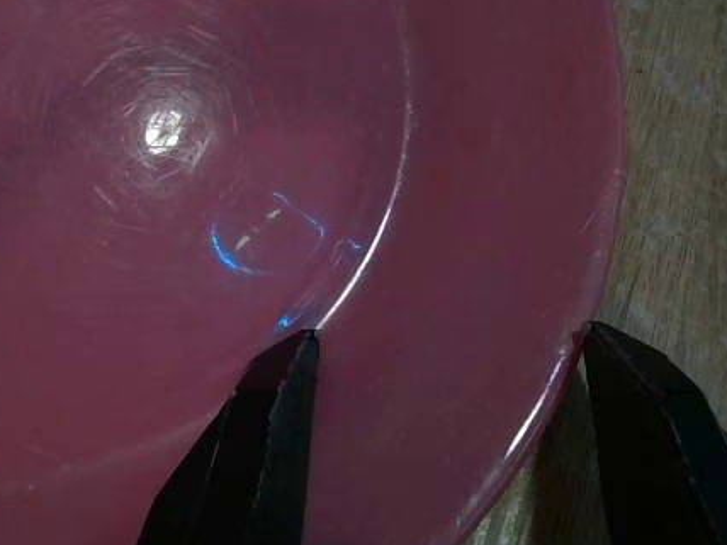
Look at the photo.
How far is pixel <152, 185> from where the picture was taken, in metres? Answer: Roughly 0.116 m from the viewpoint.
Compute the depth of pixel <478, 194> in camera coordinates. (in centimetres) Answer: It's 11.1 cm away.
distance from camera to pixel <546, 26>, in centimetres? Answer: That's 11.3 cm.
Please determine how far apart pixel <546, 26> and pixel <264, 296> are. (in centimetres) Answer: About 6.4 cm.
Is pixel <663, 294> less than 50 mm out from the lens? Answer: no
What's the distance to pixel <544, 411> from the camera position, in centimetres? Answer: 9.4 cm or so.
